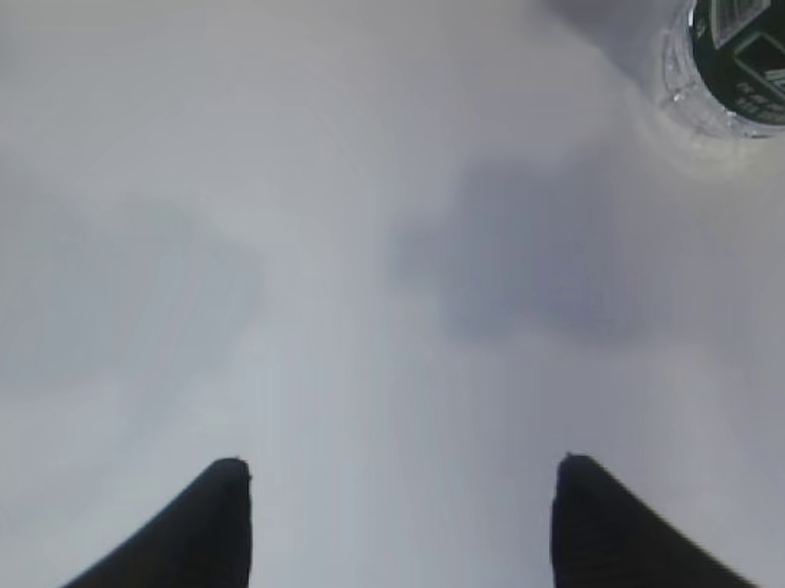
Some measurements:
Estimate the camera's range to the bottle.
21.1 centimeters
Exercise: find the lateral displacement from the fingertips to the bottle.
10.5 centimeters right
